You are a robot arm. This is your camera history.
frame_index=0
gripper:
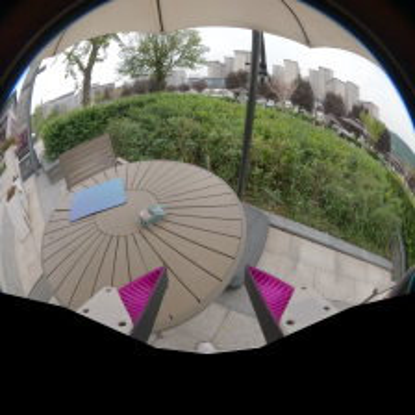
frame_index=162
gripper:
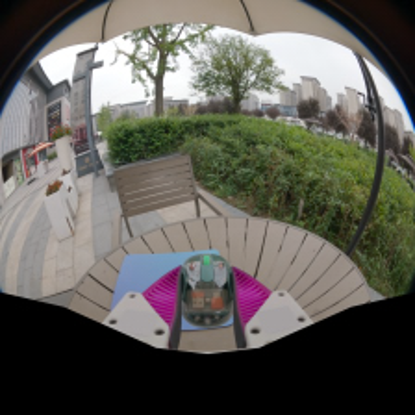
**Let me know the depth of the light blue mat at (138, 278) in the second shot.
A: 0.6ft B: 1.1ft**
B

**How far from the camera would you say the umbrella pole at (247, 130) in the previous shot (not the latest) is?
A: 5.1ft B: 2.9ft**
B

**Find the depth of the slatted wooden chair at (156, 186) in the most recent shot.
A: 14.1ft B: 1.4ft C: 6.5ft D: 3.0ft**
D

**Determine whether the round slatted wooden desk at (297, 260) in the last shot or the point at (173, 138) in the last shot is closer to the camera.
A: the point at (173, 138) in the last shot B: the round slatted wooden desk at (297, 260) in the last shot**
B

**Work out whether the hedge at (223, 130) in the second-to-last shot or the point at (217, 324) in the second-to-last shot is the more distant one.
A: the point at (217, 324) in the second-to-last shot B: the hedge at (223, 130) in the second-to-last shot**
B

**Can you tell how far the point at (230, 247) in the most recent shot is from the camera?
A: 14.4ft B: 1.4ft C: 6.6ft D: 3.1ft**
B

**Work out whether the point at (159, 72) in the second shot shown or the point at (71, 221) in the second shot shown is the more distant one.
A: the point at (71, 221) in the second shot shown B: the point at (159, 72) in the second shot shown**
B

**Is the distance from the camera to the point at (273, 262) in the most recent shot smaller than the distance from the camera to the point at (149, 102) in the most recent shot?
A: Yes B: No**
A

